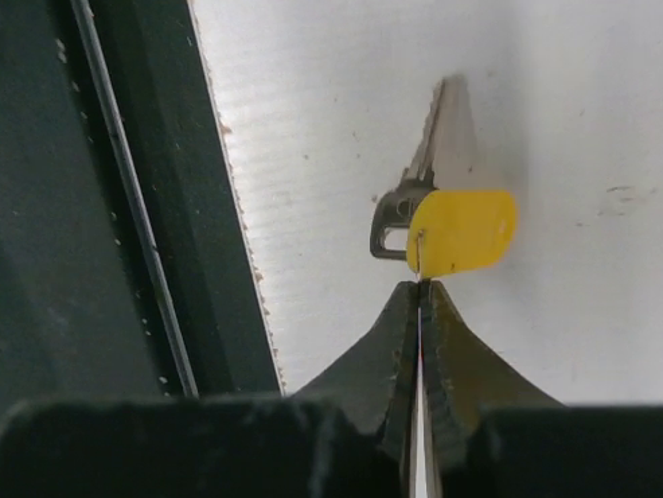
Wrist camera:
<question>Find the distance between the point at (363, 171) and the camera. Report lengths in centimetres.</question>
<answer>I'd estimate 16.9 centimetres.</answer>
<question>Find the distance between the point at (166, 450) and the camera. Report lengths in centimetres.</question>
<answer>The camera is 3.4 centimetres from the point at (166, 450).</answer>
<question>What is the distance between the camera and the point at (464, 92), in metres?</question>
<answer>Somewhere near 0.159 metres.</answer>
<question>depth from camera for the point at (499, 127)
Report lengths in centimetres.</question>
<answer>About 16.0 centimetres from the camera.</answer>
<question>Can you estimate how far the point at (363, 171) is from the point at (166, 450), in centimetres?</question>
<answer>roughly 14.1 centimetres</answer>
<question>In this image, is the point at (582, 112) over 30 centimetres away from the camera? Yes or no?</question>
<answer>no</answer>
